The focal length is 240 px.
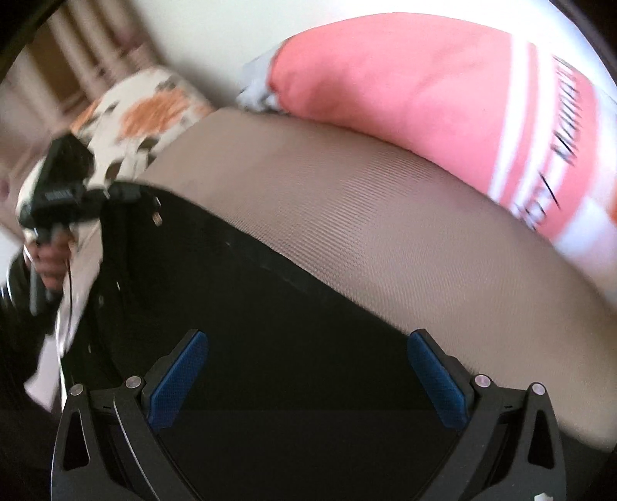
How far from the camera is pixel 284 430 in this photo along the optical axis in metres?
0.125

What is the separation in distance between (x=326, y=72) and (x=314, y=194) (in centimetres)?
14.3

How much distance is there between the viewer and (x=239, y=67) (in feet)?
1.256

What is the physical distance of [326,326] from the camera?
0.498 ft

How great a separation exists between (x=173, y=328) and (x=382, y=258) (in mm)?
185

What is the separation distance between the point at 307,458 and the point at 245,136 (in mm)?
382

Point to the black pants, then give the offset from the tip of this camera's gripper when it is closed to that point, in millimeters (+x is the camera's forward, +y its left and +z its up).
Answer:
[247, 308], offset (43, 46, 1)

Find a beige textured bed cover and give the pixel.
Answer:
(386, 239)

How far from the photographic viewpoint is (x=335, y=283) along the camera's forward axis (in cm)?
17.0

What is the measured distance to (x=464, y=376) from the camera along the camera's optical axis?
2.54 inches

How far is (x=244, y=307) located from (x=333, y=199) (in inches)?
4.71

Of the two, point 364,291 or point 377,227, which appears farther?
point 377,227

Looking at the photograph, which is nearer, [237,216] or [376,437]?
[376,437]

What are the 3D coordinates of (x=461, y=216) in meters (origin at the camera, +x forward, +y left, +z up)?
(0.167, -0.129, 0.037)

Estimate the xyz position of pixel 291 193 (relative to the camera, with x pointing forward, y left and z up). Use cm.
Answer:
(22.5, 1.5, 6.6)

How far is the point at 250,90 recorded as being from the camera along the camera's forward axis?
321 millimetres

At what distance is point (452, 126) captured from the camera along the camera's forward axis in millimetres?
138

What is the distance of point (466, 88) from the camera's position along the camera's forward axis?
0.109m

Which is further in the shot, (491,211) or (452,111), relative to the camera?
(491,211)
